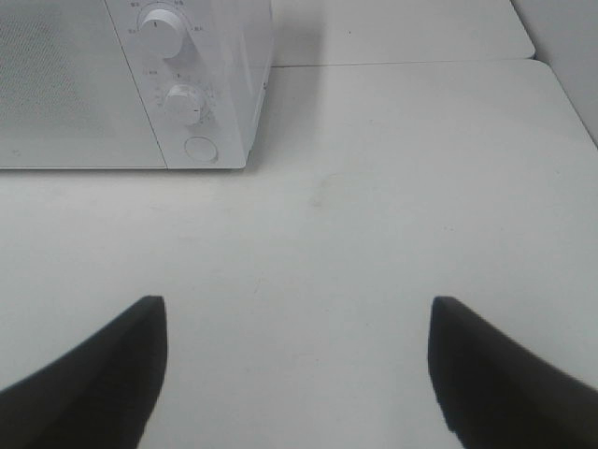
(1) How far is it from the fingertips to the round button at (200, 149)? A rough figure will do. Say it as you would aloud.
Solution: four hundred twenty-one millimetres
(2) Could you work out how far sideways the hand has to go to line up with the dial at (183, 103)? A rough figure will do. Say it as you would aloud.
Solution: one hundred four millimetres to the left
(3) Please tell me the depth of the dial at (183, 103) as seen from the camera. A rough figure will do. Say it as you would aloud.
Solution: four hundred fifty-four millimetres
